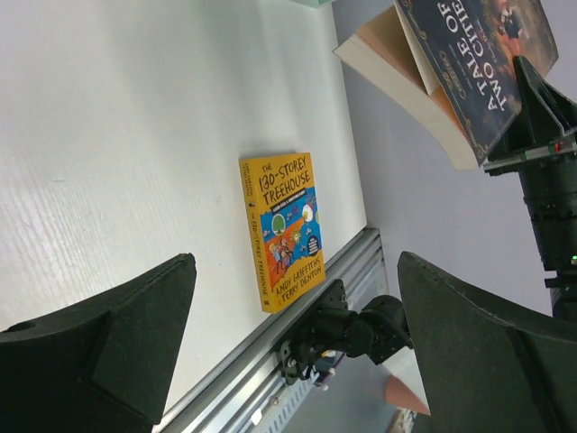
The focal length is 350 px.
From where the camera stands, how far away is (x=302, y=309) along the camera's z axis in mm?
528

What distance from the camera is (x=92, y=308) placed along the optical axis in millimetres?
89

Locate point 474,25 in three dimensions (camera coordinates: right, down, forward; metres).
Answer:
(0.150, -0.158, 0.287)

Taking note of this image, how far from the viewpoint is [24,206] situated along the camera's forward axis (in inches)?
9.76

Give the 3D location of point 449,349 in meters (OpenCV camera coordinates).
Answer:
(0.044, 0.037, 0.098)

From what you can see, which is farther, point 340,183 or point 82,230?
point 340,183

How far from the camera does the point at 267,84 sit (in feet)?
1.564

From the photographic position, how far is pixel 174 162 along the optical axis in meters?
0.352

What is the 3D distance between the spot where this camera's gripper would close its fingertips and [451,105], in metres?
0.195

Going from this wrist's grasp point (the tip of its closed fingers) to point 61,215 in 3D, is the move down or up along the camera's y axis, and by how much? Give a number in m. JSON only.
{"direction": "up", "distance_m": 0.021}

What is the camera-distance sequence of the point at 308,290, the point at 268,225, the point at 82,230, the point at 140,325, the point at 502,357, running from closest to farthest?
the point at 502,357, the point at 140,325, the point at 82,230, the point at 268,225, the point at 308,290

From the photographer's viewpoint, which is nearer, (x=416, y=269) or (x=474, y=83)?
(x=416, y=269)

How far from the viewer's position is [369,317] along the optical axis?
18.60 inches

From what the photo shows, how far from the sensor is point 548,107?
30.6 cm

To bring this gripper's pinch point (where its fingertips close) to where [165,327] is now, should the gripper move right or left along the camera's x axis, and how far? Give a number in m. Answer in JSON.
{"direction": "left", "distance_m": 0.044}

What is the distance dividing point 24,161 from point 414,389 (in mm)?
492

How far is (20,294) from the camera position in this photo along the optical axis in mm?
245

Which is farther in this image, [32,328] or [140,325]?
[140,325]

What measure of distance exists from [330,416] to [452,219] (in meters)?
0.436

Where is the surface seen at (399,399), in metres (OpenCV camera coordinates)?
(0.242, 0.413, 0.793)

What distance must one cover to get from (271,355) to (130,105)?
35.0 cm

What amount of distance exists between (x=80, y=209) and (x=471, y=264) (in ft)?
2.297

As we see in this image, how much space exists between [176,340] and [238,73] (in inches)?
14.84

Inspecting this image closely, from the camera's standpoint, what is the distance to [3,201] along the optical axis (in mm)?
238

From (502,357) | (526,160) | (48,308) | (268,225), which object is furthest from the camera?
(268,225)

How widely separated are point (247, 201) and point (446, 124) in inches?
9.70

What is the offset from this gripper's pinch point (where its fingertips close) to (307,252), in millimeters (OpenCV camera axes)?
(21, 32, 367)
